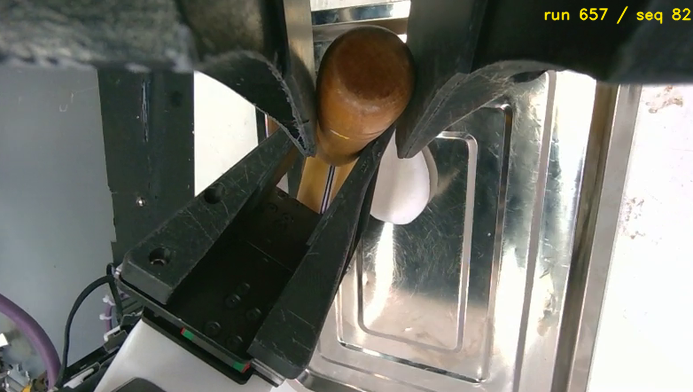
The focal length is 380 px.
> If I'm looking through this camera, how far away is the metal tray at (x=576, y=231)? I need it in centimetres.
24.9 cm
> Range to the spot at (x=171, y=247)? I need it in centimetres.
13.9 cm
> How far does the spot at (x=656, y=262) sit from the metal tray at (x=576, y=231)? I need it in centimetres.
4.7 cm
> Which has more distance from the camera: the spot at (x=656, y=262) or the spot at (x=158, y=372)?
the spot at (x=656, y=262)
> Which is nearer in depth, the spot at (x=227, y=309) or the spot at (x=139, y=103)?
the spot at (x=227, y=309)
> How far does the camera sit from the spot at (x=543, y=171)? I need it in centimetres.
24.8 cm
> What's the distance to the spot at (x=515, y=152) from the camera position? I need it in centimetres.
25.2 cm
